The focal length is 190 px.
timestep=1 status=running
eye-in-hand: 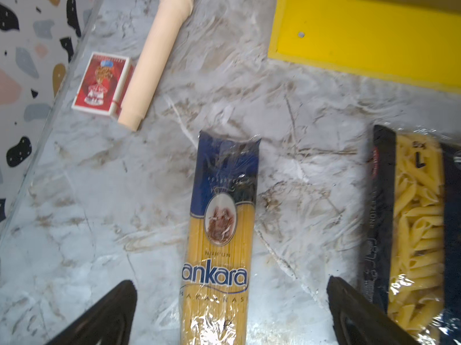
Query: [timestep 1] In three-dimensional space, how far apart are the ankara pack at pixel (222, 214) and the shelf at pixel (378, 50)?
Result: Approximately 31.9 cm.
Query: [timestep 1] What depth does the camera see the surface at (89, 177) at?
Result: Approximately 27.0 cm.
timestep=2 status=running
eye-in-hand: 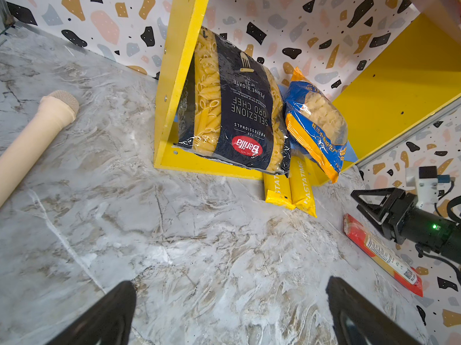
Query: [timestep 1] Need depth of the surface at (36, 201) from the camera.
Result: Approximately 26.5 cm.
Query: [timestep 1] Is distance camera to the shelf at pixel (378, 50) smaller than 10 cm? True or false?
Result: False.
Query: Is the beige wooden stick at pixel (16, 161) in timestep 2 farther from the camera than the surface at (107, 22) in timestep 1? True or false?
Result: False.
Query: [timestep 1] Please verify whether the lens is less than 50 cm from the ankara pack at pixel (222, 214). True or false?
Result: True.
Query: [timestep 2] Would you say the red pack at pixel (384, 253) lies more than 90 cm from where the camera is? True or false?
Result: False.
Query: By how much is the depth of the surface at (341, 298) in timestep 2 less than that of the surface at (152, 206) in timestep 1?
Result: 17.8 cm.
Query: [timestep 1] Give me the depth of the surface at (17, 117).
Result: Approximately 30.7 cm.
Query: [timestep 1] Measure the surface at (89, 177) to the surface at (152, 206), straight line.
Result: Approximately 9.8 cm.
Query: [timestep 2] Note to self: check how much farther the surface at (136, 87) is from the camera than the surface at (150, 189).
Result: Approximately 11.7 cm.
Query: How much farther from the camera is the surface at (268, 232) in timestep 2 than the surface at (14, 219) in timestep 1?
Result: 18.8 cm.
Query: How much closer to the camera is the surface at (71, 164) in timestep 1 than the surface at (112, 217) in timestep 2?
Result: 4.8 cm.
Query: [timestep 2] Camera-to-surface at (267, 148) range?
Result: Approximately 32.3 cm.
